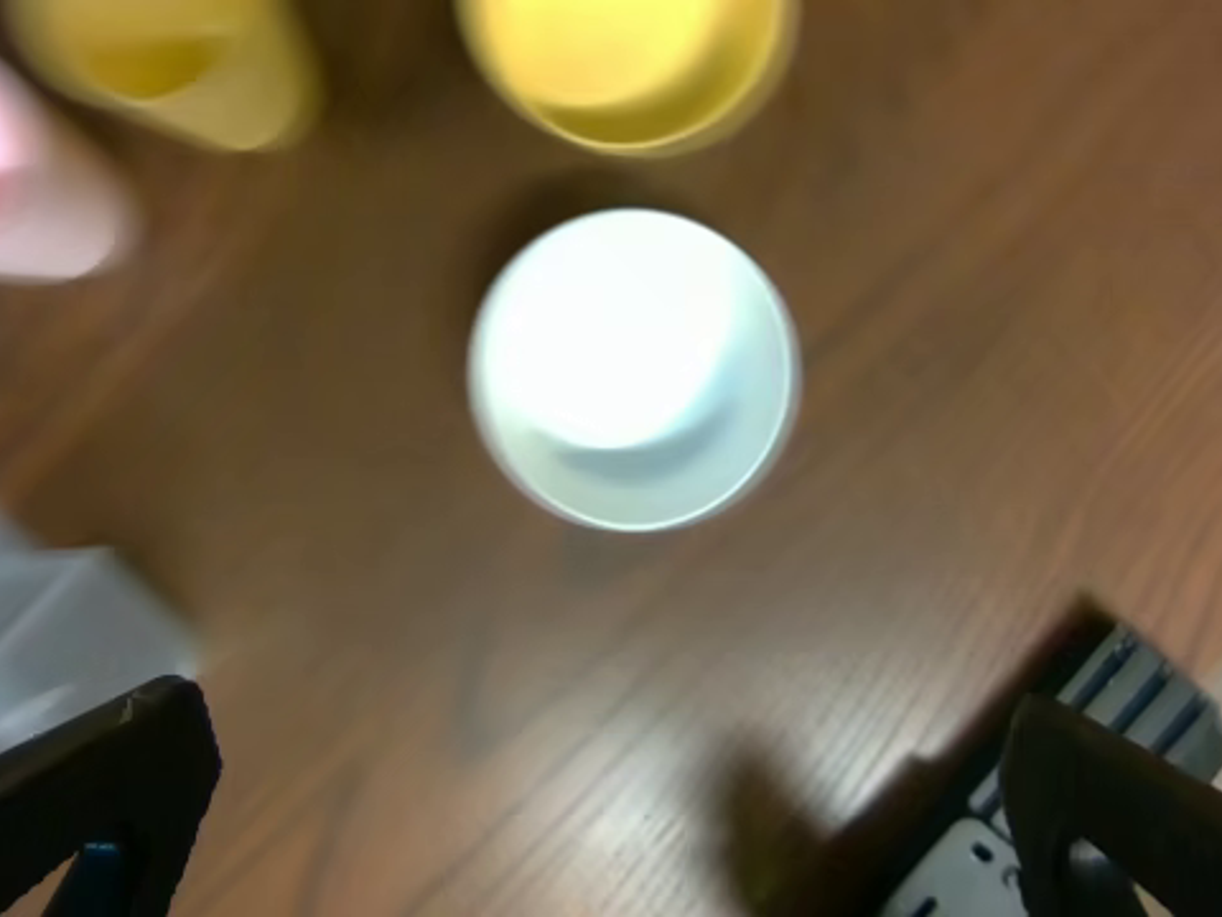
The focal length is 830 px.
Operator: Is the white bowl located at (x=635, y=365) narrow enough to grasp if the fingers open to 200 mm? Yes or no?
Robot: yes
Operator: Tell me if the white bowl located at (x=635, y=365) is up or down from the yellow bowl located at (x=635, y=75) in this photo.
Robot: down
